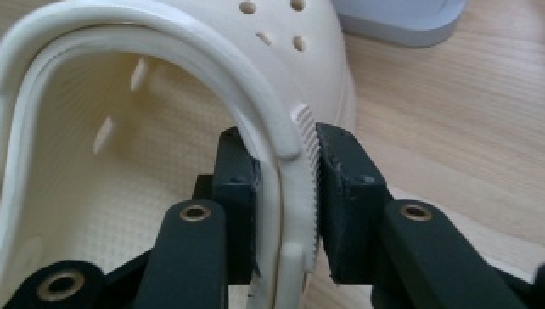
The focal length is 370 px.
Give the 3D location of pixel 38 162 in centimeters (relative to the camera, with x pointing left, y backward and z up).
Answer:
(6.2, -9.5, -0.2)

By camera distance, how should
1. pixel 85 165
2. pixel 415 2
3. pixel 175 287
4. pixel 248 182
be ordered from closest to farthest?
1. pixel 175 287
2. pixel 248 182
3. pixel 85 165
4. pixel 415 2

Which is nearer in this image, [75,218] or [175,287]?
[175,287]

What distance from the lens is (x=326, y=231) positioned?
87 mm

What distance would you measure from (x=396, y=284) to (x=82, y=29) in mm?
85

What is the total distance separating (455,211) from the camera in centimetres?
16.1

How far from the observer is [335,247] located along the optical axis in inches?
3.19

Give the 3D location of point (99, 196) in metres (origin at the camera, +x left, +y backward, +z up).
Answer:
(0.069, -0.144, -0.017)

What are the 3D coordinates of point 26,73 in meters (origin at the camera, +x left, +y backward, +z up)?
(0.059, -0.084, 0.019)

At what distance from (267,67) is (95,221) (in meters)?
0.10

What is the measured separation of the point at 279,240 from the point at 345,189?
0.066 feet

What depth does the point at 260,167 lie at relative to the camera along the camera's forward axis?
84mm

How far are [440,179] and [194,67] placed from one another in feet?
0.43

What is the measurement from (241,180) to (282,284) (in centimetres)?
2.7

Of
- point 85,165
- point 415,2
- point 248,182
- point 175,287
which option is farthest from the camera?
point 415,2

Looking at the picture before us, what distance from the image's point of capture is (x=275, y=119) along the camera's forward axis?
79mm

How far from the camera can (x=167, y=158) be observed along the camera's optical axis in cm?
16.5

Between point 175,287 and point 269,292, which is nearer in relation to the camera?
point 175,287

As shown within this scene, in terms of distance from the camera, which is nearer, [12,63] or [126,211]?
[12,63]

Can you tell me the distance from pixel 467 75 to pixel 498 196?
0.07m

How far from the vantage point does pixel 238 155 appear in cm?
8.6

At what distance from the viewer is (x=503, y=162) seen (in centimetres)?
16.7

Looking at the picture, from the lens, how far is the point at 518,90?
0.18 metres
